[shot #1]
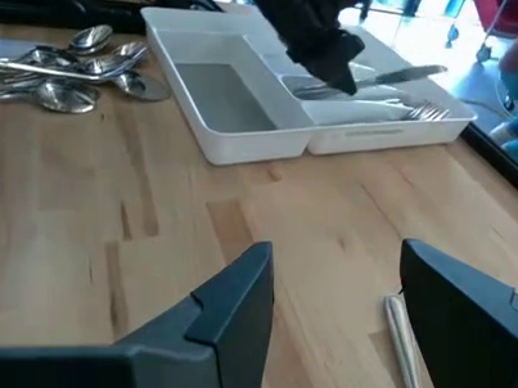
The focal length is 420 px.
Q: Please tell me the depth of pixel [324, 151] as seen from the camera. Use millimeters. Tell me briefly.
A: Roughly 471 mm.
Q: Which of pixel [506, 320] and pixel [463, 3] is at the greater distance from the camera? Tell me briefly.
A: Pixel [463, 3] is the farther one.
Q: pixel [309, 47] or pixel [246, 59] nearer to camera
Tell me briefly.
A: Pixel [309, 47] is closer.
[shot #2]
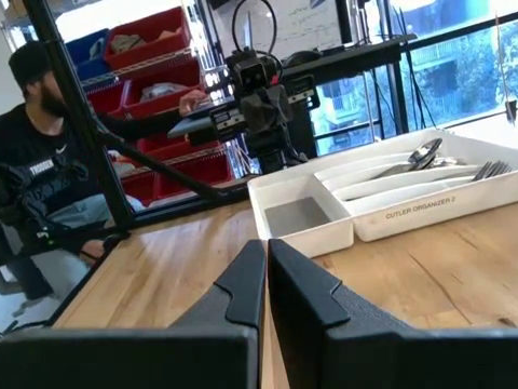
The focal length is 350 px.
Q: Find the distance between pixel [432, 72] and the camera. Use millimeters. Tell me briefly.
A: Depth: 3515 mm.
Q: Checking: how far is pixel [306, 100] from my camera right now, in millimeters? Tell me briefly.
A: Roughly 601 mm from the viewpoint.
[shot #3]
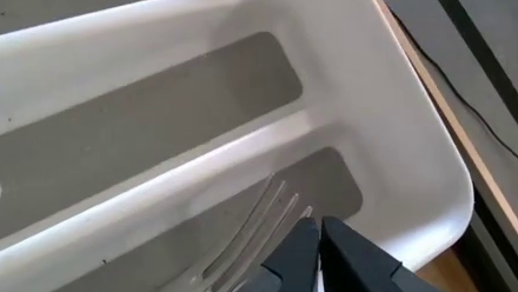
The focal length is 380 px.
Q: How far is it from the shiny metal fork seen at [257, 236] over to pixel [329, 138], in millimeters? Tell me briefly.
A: The distance is about 52 mm.
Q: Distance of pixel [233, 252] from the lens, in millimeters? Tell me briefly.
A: It's 143 mm away.
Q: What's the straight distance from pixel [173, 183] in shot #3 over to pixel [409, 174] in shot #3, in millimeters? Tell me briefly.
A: I'd say 94 mm.
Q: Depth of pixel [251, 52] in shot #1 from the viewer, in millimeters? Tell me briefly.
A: 555 mm, roughly.
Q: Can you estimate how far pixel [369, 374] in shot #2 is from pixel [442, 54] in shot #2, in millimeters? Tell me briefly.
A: Looks like 4070 mm.
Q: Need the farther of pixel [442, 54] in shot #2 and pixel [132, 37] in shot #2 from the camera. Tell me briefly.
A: I'd go with pixel [442, 54] in shot #2.
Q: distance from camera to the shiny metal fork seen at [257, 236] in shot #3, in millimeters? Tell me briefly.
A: Roughly 147 mm.
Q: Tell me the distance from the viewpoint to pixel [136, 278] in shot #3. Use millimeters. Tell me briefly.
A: About 136 mm from the camera.
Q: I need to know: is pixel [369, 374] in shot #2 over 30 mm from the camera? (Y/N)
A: Y.
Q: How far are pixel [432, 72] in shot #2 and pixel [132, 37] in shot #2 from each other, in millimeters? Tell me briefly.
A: It comes to 2805 mm.
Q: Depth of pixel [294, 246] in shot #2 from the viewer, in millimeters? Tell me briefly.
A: 461 mm or so.
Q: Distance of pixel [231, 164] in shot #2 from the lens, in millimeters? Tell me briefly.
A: I'd say 2490 mm.
